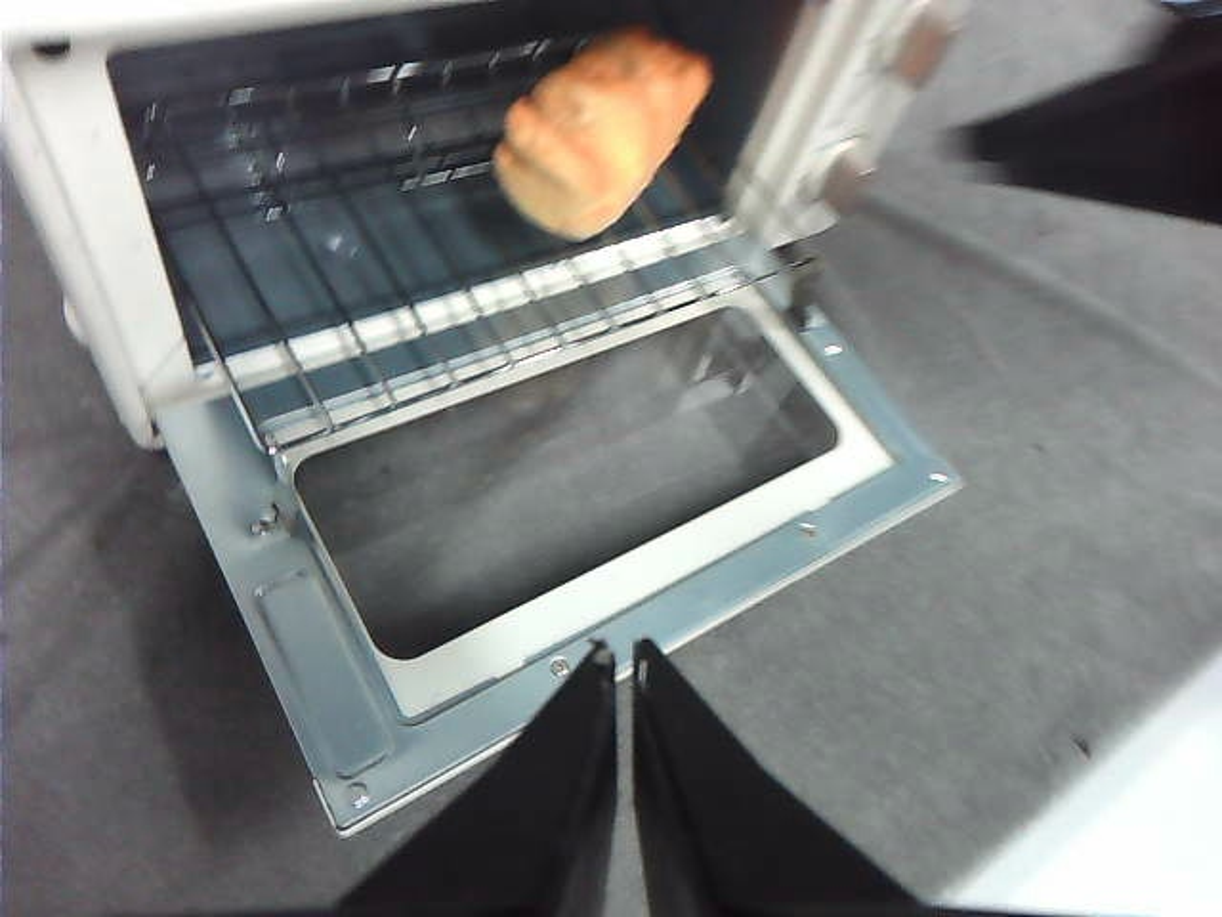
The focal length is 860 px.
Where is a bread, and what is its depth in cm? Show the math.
Location: (587, 142)
Endpoints: (527, 216), (657, 39)
Apparent size = sqrt((657 - 527)**2 + (216 - 39)**2) = 220 px
Actual size ~ 8.8 cm
Depth = focal length * actual size / apparent size = 860 * 8.8 / 220 = 34.4 cm
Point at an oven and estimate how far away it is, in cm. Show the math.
Location: (472, 444)
Endpoints: (119, 417), (902, 417)
Apparent size = 902 - 119 = 783 px
Actual size ~ 33.0 cm
Depth = focal length * actual size / apparent size = 860 * 33.0 / 783 = 36.2 cm
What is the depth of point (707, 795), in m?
0.079
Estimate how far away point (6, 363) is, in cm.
35.7
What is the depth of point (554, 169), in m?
0.349
